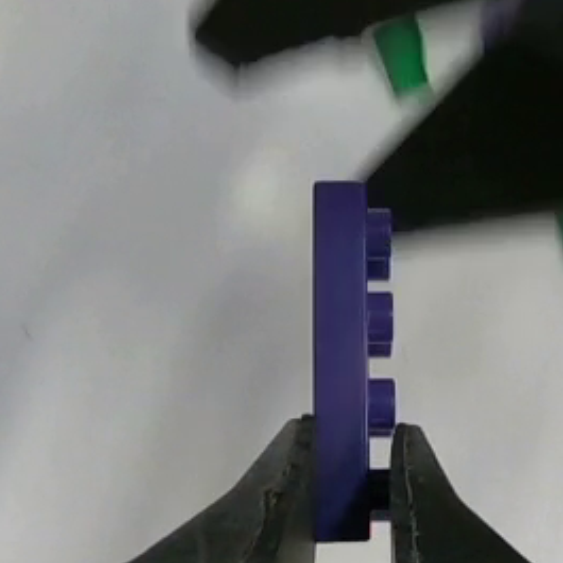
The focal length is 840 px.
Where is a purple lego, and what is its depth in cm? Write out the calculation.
Position in the image: (355, 319)
Opposite edges: (353, 183), (353, 540)
Apparent span = 540 - 183 = 357 px
True span ≈ 6.0 cm
Depth = focal length × true span / apparent span = 840 × 6.0 / 357 = 14.1 cm
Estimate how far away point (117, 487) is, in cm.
37.3
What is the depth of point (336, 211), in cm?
14.3
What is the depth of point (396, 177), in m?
0.181
